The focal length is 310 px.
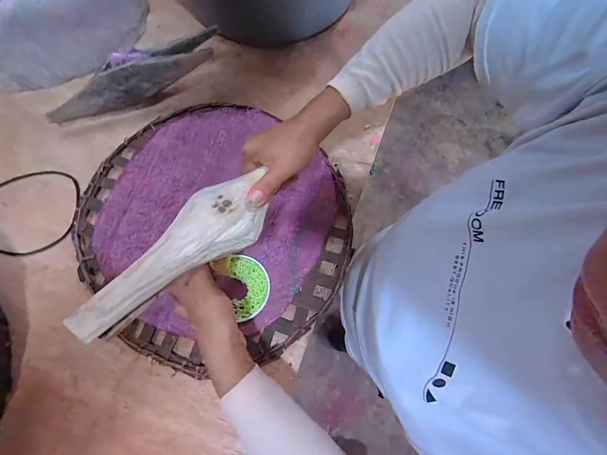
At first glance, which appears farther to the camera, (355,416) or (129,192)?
(355,416)

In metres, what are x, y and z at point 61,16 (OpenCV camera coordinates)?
(-0.442, -0.387, 0.570)

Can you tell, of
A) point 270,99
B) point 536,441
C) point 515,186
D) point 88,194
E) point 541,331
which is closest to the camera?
point 536,441

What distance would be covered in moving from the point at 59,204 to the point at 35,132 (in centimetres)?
13.8

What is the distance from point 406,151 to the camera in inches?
59.90

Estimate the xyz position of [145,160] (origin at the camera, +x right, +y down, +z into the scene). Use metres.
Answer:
(-0.240, -0.101, 0.474)

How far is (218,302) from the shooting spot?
0.323 metres

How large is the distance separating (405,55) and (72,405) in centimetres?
57.1

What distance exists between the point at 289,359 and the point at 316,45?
0.518 metres

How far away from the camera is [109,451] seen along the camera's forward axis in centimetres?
38.5

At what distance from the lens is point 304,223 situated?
456 millimetres

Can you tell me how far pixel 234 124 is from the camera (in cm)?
49.9

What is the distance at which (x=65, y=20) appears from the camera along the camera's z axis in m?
0.569

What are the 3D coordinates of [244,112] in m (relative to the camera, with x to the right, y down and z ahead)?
(-0.096, -0.187, 0.507)

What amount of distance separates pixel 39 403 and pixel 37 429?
30 millimetres

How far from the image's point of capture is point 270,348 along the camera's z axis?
40.7 cm

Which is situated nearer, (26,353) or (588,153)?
(588,153)

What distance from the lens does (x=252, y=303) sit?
419mm

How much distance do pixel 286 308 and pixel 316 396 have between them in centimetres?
98.7

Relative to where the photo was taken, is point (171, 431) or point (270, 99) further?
point (270, 99)

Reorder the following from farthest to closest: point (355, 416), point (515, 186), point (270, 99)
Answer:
point (355, 416), point (270, 99), point (515, 186)

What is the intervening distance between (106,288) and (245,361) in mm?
154

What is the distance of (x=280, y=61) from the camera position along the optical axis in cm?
56.3
